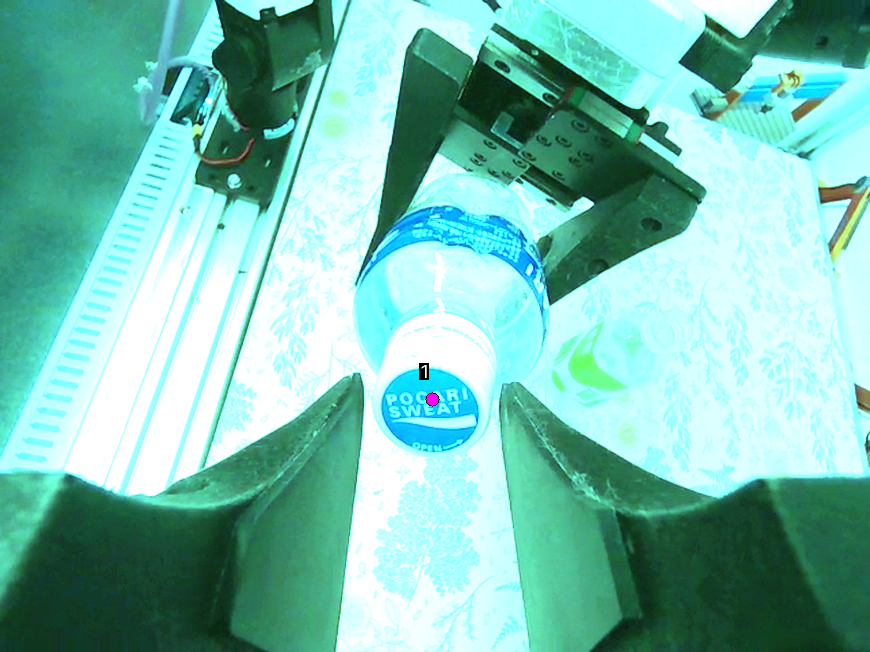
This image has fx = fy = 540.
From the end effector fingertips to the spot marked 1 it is 0.021 m.
